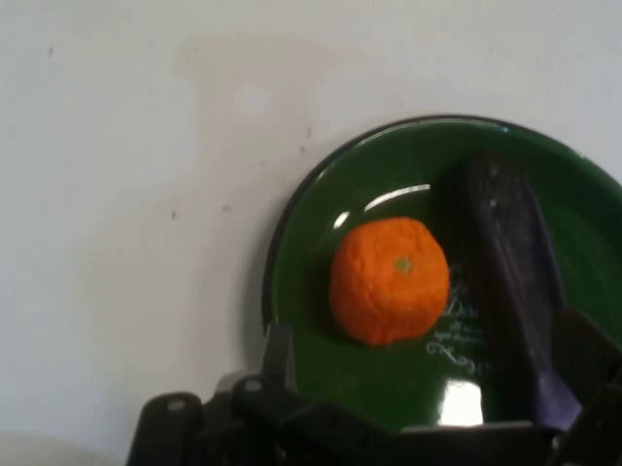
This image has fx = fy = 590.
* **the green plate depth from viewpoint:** 31 cm
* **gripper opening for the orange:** 6 cm
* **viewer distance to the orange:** 28 cm
